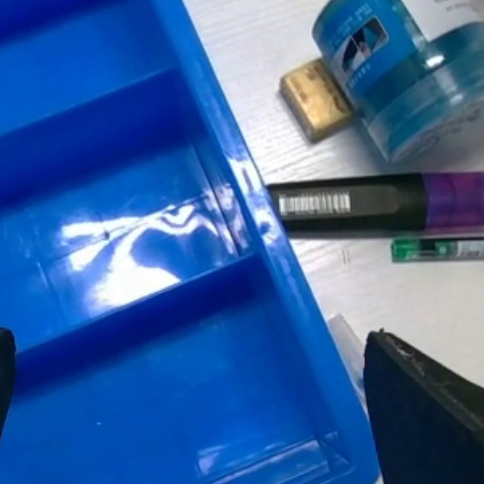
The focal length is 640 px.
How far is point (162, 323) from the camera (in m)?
0.291
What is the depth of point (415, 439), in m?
0.112
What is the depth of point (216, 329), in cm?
29.5
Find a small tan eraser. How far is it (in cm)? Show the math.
Pixel: (312, 95)
Edges: (298, 69), (334, 131)
Apparent size = √((334 - 298)² + (131 - 69)²) = 72 px
Physical size ≈ 3.5 cm
Depth = focal length · physical size / apparent size = 640 · 3.5 / 72 = 31.1 cm
